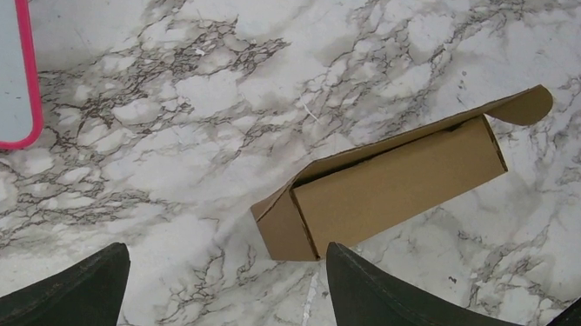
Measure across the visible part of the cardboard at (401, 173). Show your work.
True size ≈ 23.3 cm
Edge pixels: (262, 233), (547, 112)
Size in pixels = √((547 − 262)² + (233 − 112)²) = 310 px
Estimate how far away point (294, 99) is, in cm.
36.4
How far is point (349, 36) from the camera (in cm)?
39.2
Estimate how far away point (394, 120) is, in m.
0.385
